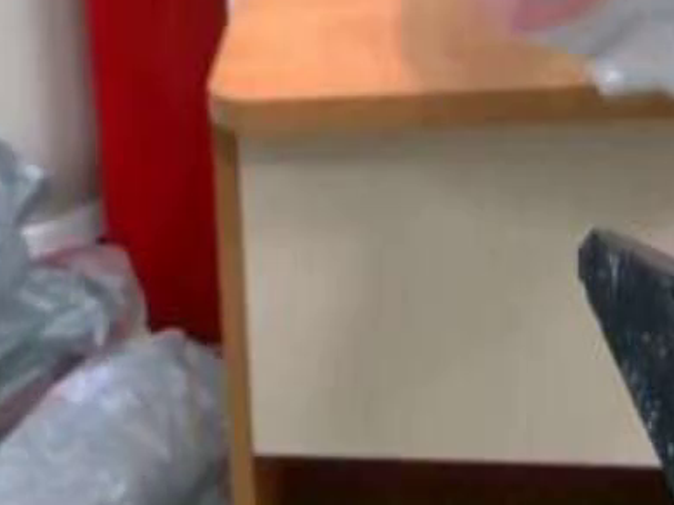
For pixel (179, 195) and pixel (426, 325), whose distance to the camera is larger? Pixel (179, 195).
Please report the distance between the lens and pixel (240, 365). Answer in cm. About 45.2 cm.
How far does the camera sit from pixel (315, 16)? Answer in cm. About 47.5 cm.
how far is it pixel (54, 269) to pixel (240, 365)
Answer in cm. About 46.5 cm.
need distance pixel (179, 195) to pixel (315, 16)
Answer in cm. About 50.1 cm.
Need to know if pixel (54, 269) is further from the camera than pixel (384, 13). Yes.
